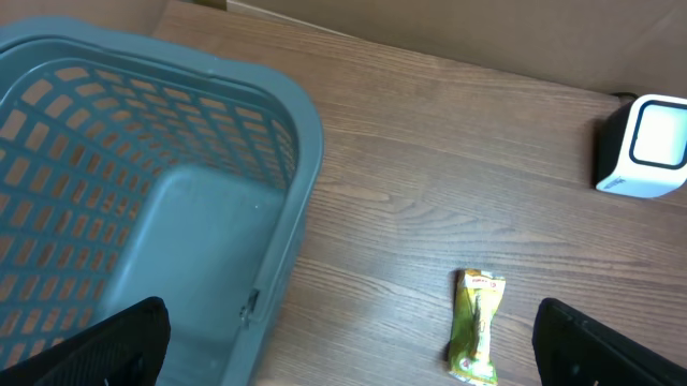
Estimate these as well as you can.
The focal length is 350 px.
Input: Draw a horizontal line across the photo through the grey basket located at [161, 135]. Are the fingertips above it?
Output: no
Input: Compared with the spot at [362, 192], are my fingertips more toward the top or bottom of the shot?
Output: bottom
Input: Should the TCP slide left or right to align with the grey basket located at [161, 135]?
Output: left
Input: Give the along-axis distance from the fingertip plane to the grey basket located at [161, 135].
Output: 33.9 centimeters
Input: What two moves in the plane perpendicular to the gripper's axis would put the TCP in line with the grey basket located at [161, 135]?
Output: left by 22.4 centimeters, down by 5.0 centimeters
